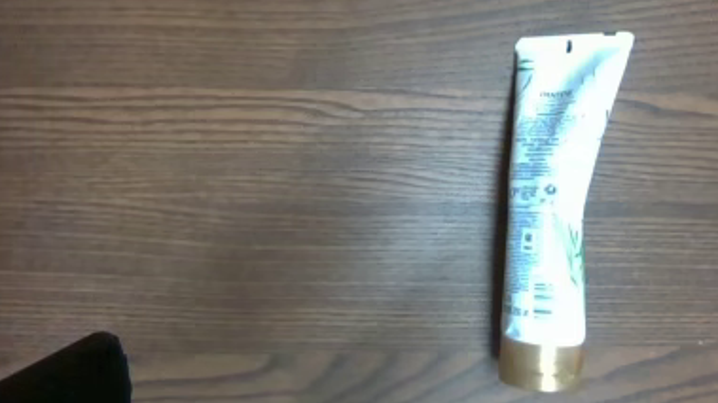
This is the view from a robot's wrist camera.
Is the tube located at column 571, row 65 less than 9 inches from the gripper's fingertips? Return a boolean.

False

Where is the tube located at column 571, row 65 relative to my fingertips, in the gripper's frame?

Right by 3.1 inches, down by 1.8 inches, forward by 11.3 inches

